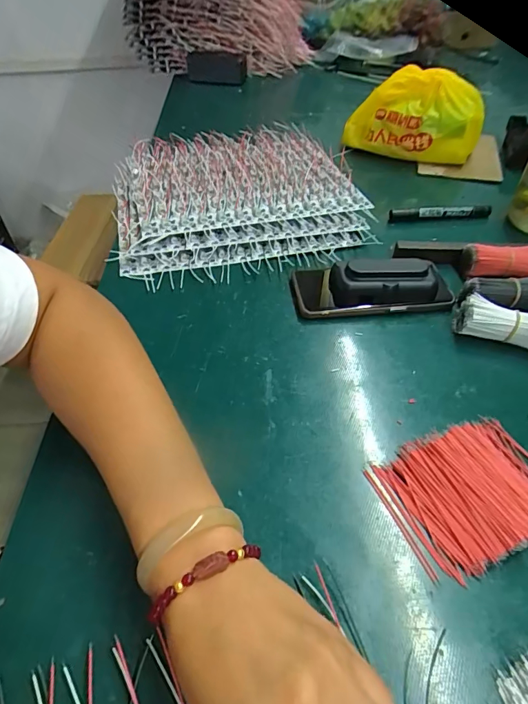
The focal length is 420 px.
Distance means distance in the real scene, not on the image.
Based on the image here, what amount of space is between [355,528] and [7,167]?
155.7 cm

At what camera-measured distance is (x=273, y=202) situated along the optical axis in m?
0.534

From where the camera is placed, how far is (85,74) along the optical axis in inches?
42.88

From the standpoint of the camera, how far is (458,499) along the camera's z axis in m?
0.290

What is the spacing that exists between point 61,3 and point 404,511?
1.233 m

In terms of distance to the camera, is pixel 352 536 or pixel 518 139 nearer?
pixel 352 536

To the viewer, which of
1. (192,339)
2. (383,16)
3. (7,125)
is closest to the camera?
(192,339)

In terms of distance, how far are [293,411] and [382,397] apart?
3.16 inches

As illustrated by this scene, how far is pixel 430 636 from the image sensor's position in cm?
24.5

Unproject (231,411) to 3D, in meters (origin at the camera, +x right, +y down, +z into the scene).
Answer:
(-0.028, 0.050, 0.353)

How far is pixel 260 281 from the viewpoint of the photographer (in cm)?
46.5

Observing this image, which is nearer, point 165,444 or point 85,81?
point 165,444

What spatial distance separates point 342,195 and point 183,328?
285mm

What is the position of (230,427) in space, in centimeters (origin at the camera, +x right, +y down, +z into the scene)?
(-2.7, 6.2, 34.2)

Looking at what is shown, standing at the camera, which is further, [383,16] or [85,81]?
[85,81]

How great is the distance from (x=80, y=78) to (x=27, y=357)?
110.8cm

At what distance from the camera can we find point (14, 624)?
24.4 cm

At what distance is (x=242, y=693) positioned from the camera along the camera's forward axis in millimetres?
166

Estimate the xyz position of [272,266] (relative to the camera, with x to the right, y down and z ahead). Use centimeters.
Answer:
(1.0, -10.0, 48.7)

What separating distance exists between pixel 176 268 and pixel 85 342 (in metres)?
0.219

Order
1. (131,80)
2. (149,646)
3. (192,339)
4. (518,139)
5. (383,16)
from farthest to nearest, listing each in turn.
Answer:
(131,80), (383,16), (518,139), (192,339), (149,646)

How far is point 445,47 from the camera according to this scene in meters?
0.931

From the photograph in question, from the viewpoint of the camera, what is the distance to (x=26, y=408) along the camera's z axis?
4.054 feet
